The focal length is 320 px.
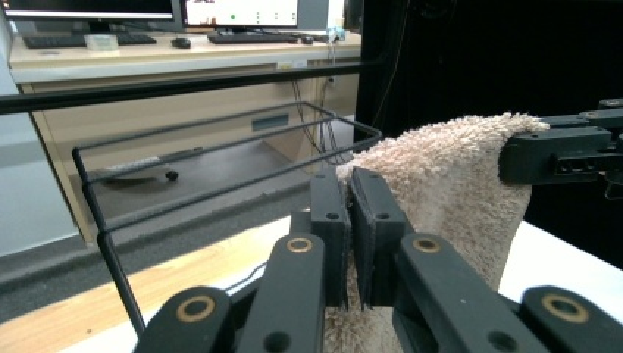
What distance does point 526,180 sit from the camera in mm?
153

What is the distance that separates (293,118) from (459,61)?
84.7 cm

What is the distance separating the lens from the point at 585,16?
1.035m

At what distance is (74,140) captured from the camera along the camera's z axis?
1.166m

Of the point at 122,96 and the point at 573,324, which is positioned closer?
the point at 573,324

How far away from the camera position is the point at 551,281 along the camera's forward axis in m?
0.481

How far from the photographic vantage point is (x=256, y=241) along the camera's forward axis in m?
0.547

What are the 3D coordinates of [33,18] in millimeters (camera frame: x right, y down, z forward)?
(-1085, -616, 1234)

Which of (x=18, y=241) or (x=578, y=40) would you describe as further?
(x=18, y=241)

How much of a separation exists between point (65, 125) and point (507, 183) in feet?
4.563

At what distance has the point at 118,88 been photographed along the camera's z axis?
0.879 meters

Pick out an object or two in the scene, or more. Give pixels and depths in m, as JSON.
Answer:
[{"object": "towel", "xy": [443, 193], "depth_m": 0.155}]

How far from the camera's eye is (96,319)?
0.406 metres

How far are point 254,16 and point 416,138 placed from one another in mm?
1784

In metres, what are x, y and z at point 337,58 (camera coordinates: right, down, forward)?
(0.133, -0.628, 1.685)

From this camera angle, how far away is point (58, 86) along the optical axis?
104.6 centimetres

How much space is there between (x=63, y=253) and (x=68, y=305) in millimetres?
1081

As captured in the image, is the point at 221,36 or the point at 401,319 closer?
the point at 401,319
